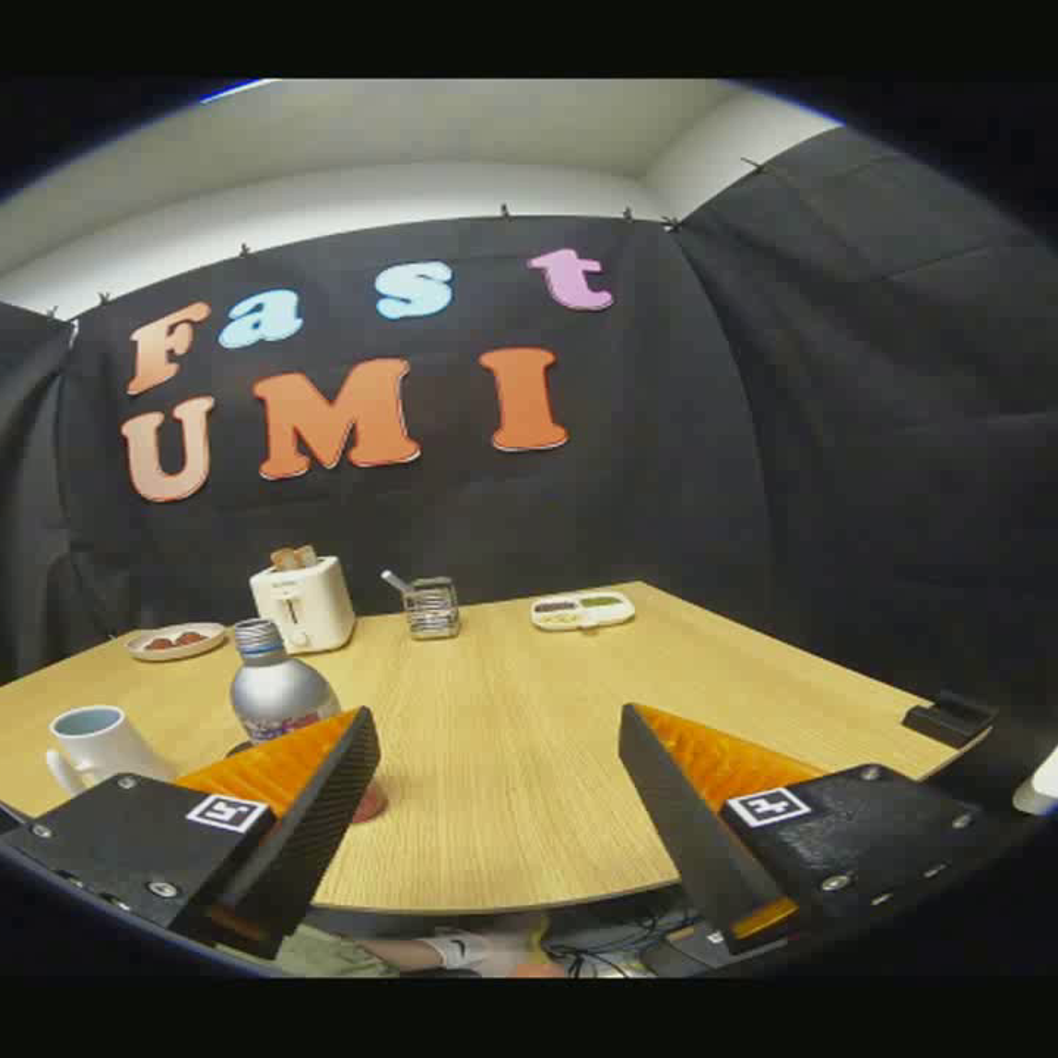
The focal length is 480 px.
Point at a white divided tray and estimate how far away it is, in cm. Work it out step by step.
Location: (582, 609)
Edge pixels: (530, 615), (634, 606)
Apparent size = √((634 − 530)² + (615 − 606)²) = 104 px
Real size ≈ 16.0 cm
Distance = focal length × real size ÷ apparent size = 480 × 16.0 ÷ 104 = 73.8 cm
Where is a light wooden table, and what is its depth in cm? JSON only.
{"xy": [500, 733], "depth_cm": 40.0}
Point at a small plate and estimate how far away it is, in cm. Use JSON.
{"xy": [177, 641], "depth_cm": 76.2}
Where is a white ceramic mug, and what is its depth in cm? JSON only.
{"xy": [100, 745], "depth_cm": 24.1}
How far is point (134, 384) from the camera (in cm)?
93.4
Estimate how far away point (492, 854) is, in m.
0.23
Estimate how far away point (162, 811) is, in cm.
6.4
